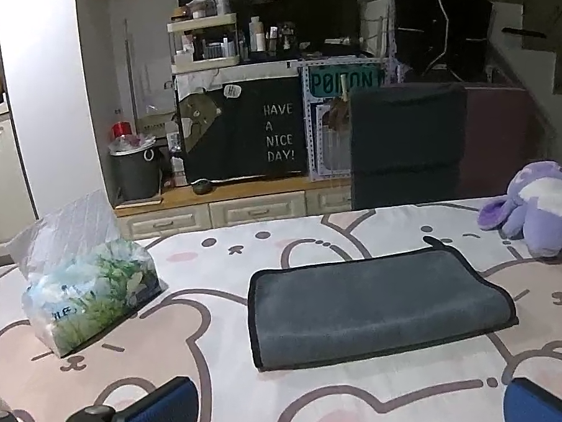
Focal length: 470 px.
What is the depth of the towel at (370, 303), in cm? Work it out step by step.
Real size ≈ 30.1 cm
Edges: (248, 328), (487, 280)
Size in the image = √((487 - 248)² + (328 - 280)²) = 244 px
Depth = focal length · real size / size in the image = 470 · 30.1 / 244 = 58.0 cm
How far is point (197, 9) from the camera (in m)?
1.837
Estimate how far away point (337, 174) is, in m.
2.295
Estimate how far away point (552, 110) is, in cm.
232.7
